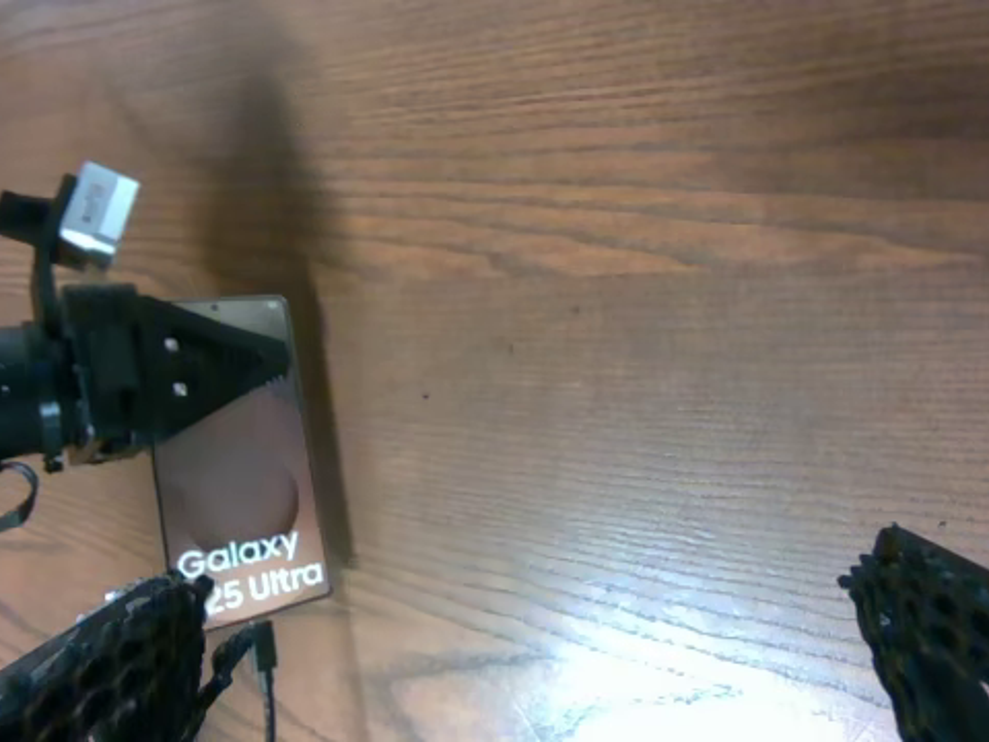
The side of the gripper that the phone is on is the left.
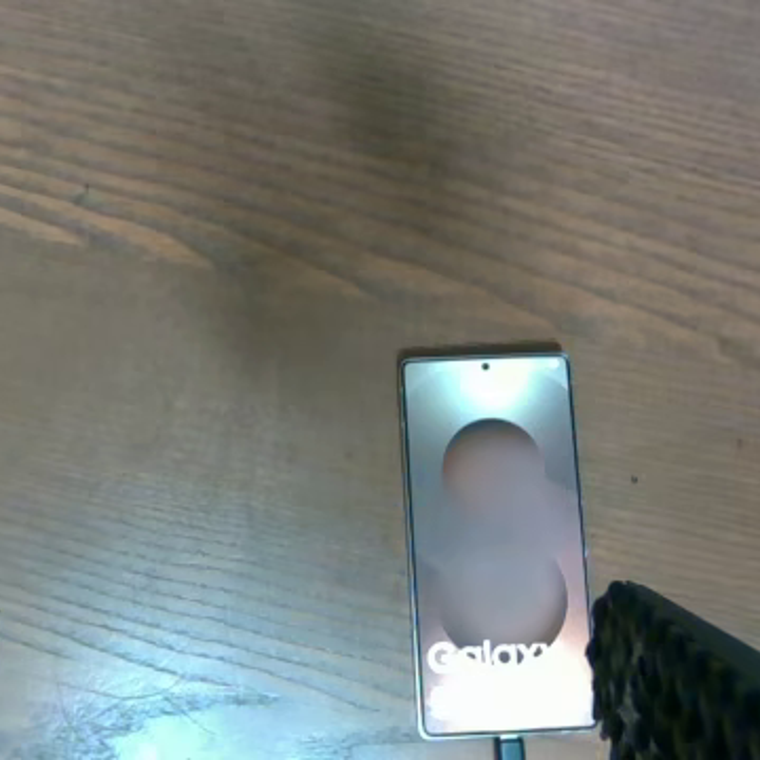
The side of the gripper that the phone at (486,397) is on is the right.
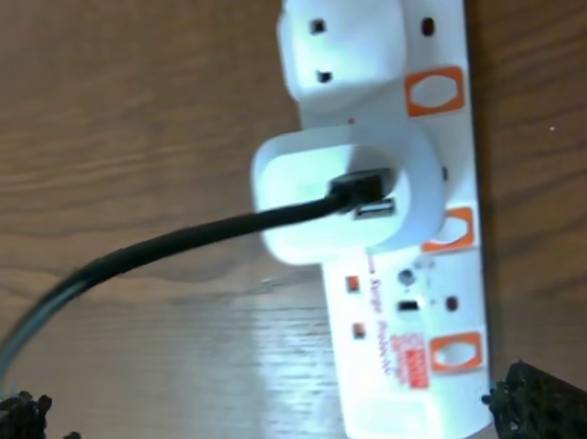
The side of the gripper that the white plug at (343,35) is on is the right.
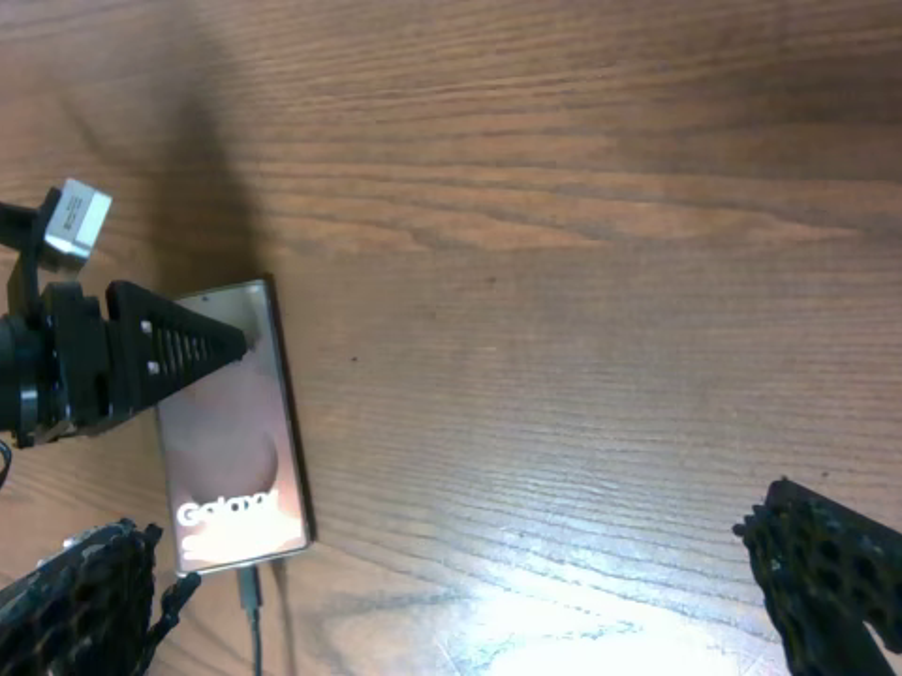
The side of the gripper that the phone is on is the left.
